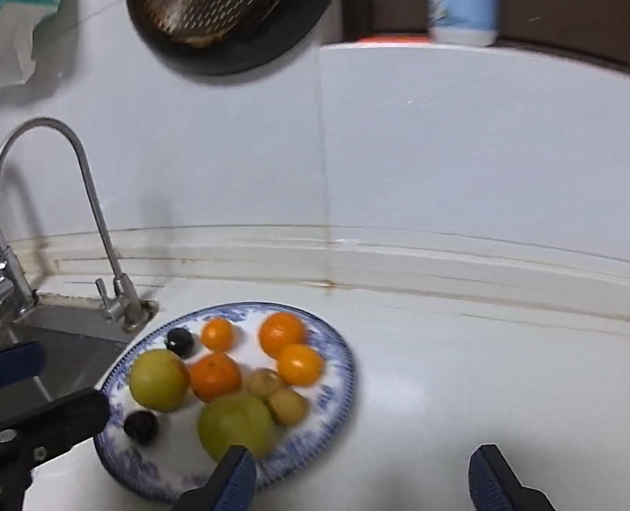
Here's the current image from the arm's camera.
Q1. how far is pixel (x=520, y=419) from pixel (x=538, y=429) in real life
Use millimetres.
A1. Roughly 16 millimetres.

Q2. Pixel (x=341, y=213) closer than 800 millimetres to the lens? Write 1 for yes and 0 for no.
A2. 1

Q3. What's the depth of pixel (x=520, y=419) in this frame (millimetres)?
A3. Roughly 243 millimetres.

Q4. Distance between pixel (x=426, y=272) and pixel (x=51, y=258) please
Use millimetres.
A4. Roughly 574 millimetres.

Q5. Pixel (x=495, y=32) is how far from the camera (millimetres)?
A5. Roughly 299 millimetres.

Q6. Please report the distance between the lens and pixel (x=426, y=272). Use millimetres.
A6. Roughly 386 millimetres.

Q7. Depth reading at pixel (x=538, y=429) (millimetres)?
A7. Roughly 232 millimetres.

Q8. What is the distance between pixel (x=341, y=213) and pixel (x=150, y=211), measured point to point (millimetres)?
A8. Roughly 244 millimetres.

